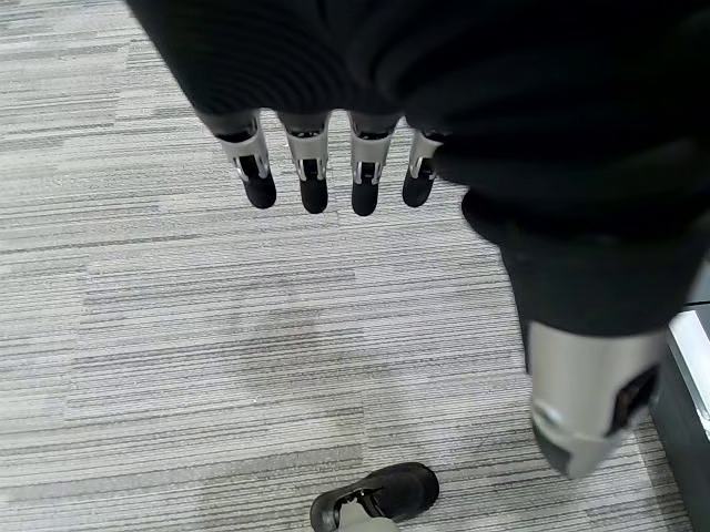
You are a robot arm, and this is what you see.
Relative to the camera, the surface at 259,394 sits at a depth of 55 centimeters.
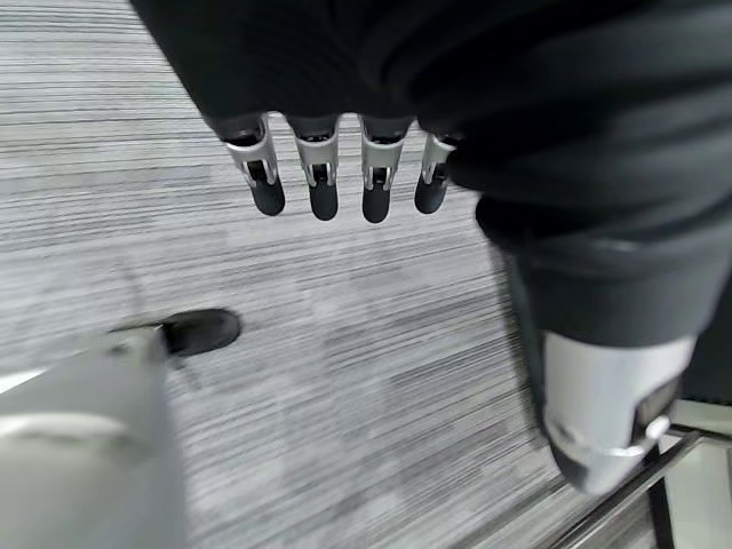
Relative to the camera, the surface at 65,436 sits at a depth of 20 centimeters.
